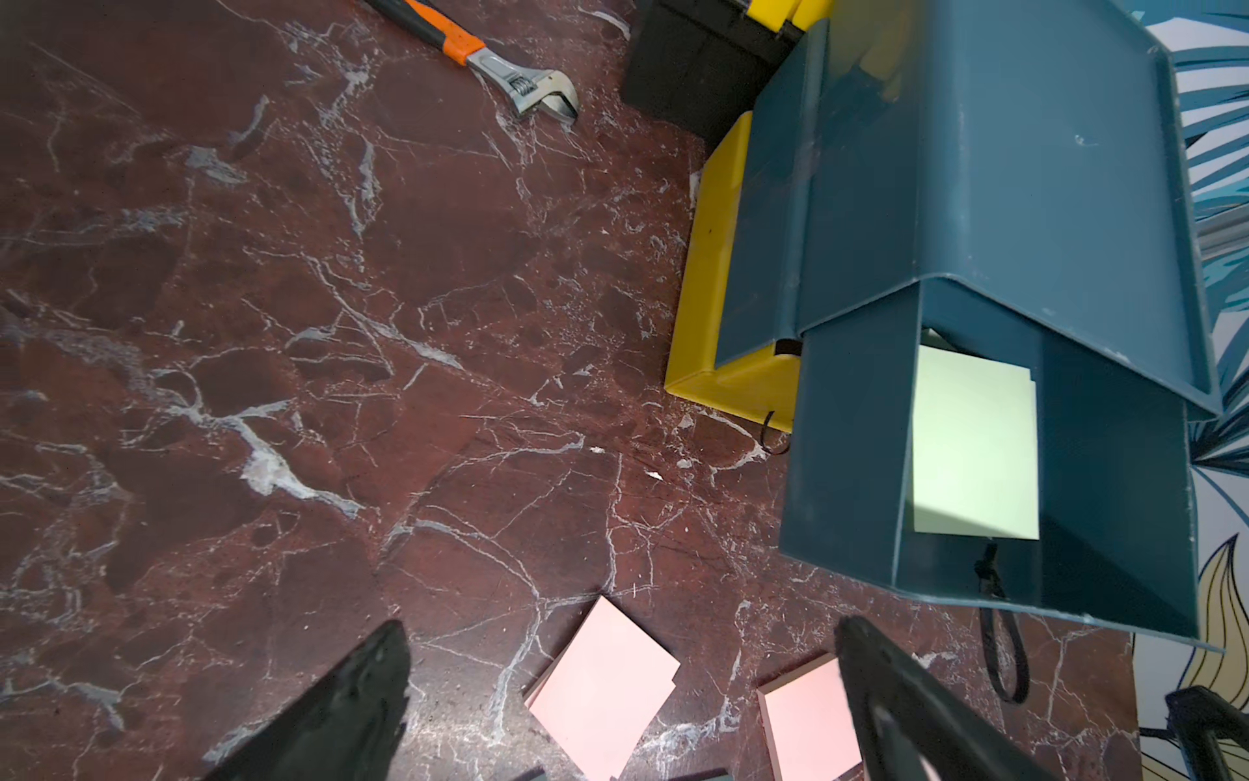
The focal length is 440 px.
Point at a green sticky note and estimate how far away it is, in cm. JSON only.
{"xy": [973, 418], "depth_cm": 20.2}
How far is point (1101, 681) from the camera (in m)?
0.489
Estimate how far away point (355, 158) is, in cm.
30.4
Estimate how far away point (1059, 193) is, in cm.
18.8
